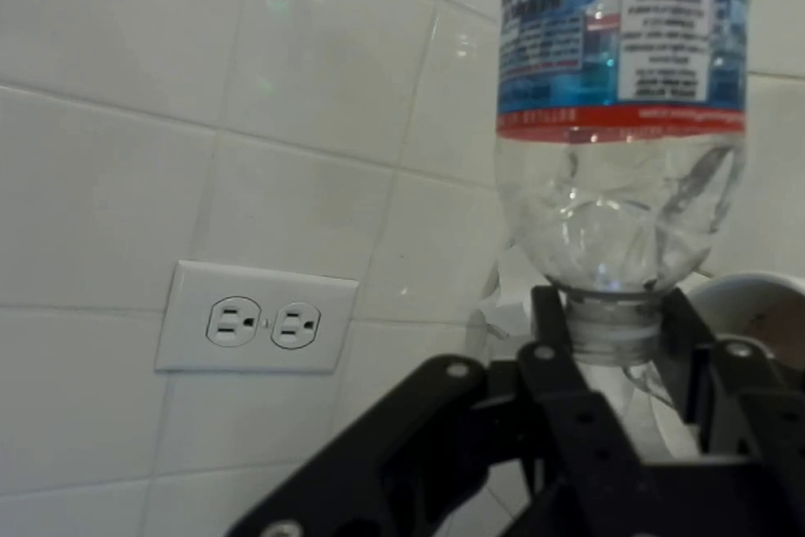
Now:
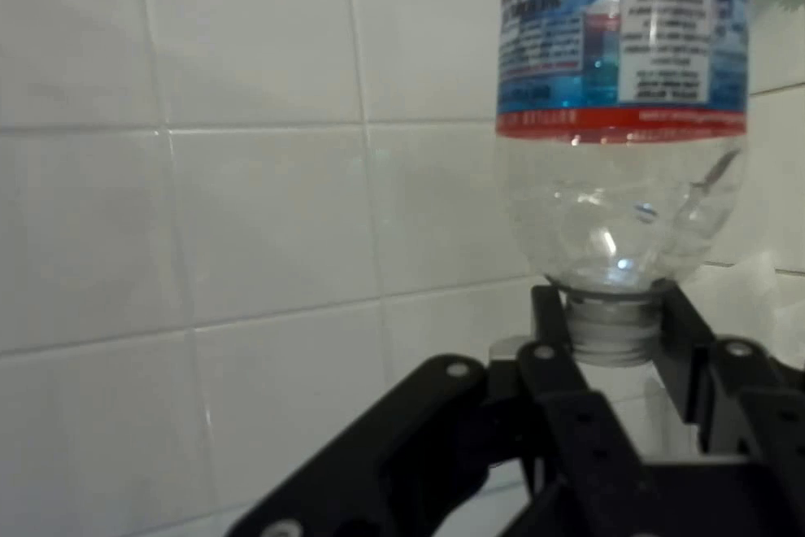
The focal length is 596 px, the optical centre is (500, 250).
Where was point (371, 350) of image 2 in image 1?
[191, 188]
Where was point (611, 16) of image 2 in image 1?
moved
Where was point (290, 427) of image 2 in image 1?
[64, 242]
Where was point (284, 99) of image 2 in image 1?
out of view
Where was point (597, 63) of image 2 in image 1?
moved
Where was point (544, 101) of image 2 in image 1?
moved
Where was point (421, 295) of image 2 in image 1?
[269, 149]
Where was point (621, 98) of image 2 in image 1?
moved
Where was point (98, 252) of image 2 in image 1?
out of view
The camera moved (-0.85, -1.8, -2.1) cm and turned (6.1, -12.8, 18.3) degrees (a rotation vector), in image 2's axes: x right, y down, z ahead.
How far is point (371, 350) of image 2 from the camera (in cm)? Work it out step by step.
Same point in image 1: (191, 188)
Lens distortion: small
Without the rotation = (191, 188) rotated by (-6.1, 12.8, -18.3) degrees = (349, 325)
Shift in y = 325 - 350 = -25 px
Pixels from centre = 325 - 250 = 75 px
Depth = (focal length * move down - pixels from centre * move ahead) / shift = (596 * (-1.8) - 75 * (-2.1)) / (-25) = (-1072.8 - (-157.5)) / (-25) = -915.3 / (-25) = 36.6 cm
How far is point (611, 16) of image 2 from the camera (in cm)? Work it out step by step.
Same point in image 1: it moved, so can't triangulate
Estimated depth: about 13.1 cm
